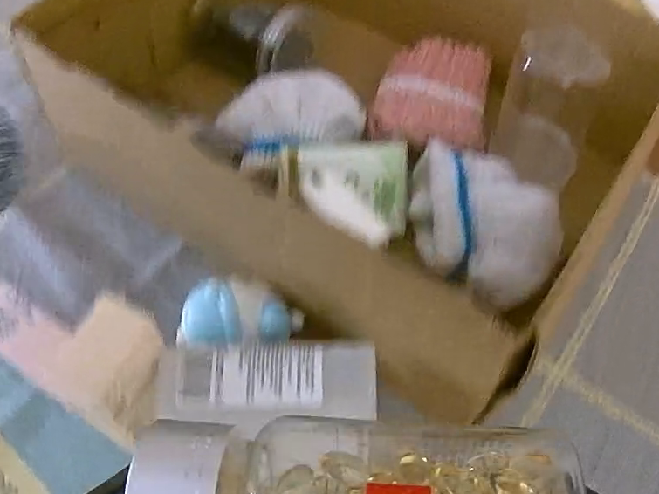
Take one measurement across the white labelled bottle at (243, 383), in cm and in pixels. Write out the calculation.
Real size ≈ 8.3 cm
Endpoints: (154, 388), (376, 378)
Apparent size = √((376 - 154)² + (388 - 378)²) = 222 px
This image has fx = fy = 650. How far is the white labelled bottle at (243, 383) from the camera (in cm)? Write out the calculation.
Distance = focal length × real size / apparent size = 650 × 8.3 / 222 = 24.3 cm
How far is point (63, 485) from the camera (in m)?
0.272
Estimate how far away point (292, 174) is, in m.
0.292
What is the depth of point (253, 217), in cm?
24.3
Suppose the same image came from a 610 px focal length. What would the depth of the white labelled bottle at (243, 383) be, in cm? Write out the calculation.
Distance = focal length × real size / apparent size = 610 × 8.3 / 222 = 22.8 cm
